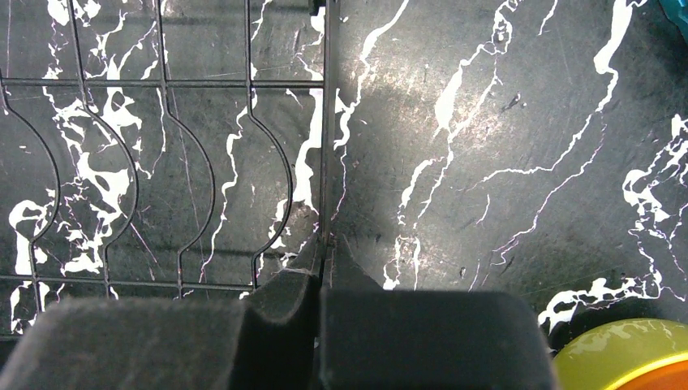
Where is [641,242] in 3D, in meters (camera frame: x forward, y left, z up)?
(0.175, -0.149, -0.022)

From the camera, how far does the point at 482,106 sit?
0.534 ft

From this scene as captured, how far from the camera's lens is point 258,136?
0.560ft

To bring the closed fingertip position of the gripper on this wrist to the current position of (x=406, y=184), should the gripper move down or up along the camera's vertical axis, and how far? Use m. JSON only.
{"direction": "up", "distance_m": 0.025}

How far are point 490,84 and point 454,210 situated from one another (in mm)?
61

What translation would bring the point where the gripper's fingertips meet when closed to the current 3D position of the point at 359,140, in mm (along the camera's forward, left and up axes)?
(20, -15, 45)

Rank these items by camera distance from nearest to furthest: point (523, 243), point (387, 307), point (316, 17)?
1. point (387, 307)
2. point (316, 17)
3. point (523, 243)

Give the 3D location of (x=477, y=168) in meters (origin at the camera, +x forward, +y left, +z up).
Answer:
(0.170, -0.064, 0.014)

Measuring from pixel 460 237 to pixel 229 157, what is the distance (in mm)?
123

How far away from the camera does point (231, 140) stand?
172mm

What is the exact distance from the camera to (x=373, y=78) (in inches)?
6.38

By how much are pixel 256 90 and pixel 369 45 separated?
0.056 meters

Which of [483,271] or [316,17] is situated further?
[483,271]

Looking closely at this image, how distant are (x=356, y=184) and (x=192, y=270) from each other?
101mm

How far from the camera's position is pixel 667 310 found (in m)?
0.183

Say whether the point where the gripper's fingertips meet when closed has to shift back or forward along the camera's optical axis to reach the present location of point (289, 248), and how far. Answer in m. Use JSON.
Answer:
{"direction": "forward", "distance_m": 0.035}

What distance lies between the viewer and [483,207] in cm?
17.4

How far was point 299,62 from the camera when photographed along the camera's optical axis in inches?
6.37

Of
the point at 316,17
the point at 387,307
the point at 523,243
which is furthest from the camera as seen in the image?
the point at 523,243

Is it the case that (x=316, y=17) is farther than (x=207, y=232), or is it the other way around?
(x=207, y=232)

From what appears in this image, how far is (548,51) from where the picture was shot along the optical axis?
15.6cm

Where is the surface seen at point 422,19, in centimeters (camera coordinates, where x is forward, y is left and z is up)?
(15.5, -3.4, 7.9)

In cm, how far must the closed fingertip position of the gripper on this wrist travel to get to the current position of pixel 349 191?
3.5

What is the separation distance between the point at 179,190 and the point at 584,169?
200 millimetres

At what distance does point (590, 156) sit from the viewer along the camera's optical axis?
0.544 ft

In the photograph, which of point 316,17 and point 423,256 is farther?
point 423,256

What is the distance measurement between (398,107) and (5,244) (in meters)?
0.223
